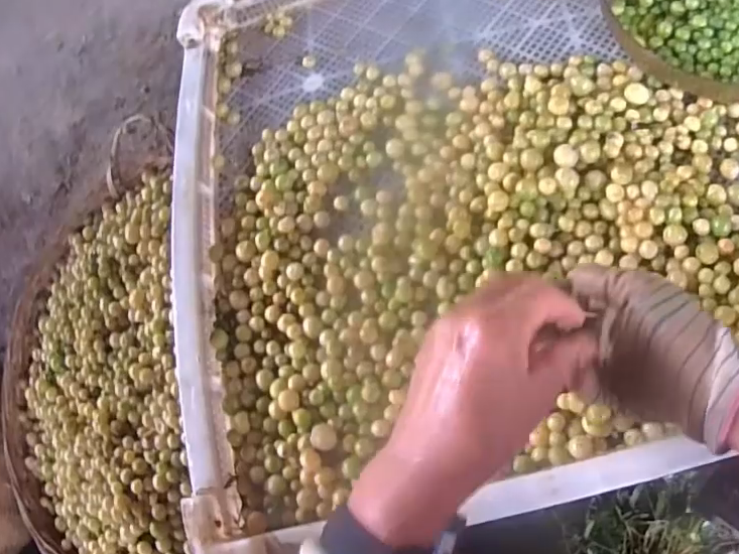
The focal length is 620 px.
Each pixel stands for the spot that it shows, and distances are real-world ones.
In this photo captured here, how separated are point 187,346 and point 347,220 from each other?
0.585ft

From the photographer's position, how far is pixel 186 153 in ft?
1.933

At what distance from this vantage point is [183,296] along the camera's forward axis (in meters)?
0.536

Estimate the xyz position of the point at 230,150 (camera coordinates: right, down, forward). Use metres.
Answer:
(-0.150, -0.131, 0.628)

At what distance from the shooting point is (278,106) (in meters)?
0.625

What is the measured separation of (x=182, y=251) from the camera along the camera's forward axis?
0.552 m

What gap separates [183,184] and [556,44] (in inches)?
14.91

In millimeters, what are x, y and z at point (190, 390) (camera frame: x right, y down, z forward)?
(-156, 88, 506)

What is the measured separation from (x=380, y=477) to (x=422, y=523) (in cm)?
3.2

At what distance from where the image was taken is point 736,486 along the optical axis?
276mm

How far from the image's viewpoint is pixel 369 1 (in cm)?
64.6

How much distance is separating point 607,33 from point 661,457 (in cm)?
40.8

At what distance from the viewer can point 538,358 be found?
1.009 feet

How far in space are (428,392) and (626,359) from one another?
129 millimetres

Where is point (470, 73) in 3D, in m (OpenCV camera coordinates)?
(0.085, -0.193, 0.558)

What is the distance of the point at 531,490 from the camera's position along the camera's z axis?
0.387 m

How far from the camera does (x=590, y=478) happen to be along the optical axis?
38.0 centimetres
